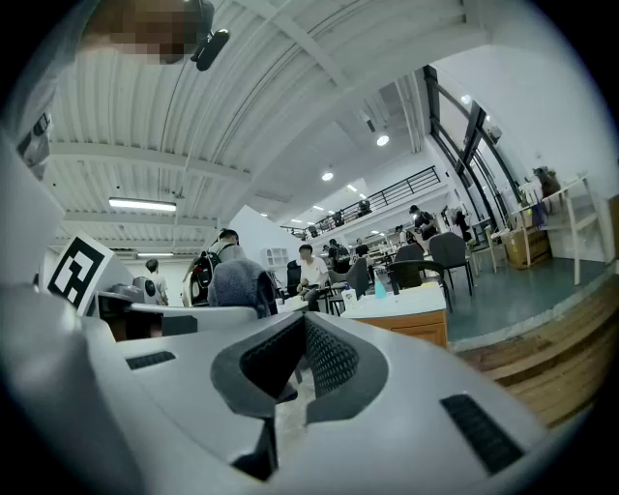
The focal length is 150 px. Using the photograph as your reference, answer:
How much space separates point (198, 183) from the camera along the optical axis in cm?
205.9

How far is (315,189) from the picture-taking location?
6389 mm

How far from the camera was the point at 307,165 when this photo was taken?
16.819ft

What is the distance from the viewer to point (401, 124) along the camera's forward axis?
12.148 ft

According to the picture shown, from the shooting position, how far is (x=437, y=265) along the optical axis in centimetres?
97.3

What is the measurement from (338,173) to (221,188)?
5.098 meters

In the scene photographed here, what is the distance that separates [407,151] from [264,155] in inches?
232.81

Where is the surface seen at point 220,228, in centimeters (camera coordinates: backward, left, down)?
(-325.5, 211.5, -34.6)

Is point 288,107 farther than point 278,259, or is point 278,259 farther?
point 278,259

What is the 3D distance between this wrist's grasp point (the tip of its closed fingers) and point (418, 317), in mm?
832

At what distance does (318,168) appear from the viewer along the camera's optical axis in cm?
543.9

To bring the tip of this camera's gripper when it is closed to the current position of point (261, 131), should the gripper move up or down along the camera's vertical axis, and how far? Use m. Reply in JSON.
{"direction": "up", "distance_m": 1.482}

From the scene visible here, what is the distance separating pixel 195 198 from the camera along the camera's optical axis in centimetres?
239.4

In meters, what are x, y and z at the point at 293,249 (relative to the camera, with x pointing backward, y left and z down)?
(-5.372, 0.496, 0.261)

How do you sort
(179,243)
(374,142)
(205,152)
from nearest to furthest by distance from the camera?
(205,152), (179,243), (374,142)

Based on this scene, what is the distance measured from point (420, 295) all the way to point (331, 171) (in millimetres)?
6045

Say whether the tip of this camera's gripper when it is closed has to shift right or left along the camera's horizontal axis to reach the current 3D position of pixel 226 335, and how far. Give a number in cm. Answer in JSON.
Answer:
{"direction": "left", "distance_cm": 3.4}

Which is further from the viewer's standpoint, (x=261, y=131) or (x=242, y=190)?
(x=242, y=190)

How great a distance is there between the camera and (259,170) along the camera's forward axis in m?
2.040

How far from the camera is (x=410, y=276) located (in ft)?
3.631

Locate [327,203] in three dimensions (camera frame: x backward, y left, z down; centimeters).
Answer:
(-715.8, -102.5, -197.7)

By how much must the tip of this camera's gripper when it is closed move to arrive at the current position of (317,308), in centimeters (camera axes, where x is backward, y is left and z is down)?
(-176.6, -15.2, 84.0)

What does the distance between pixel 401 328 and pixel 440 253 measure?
4.265 ft

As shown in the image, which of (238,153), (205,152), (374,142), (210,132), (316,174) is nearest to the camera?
(210,132)

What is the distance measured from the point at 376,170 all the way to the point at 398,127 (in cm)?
202.2

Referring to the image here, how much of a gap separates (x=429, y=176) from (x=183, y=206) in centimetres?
771.2

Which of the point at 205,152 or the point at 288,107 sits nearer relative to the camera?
the point at 288,107
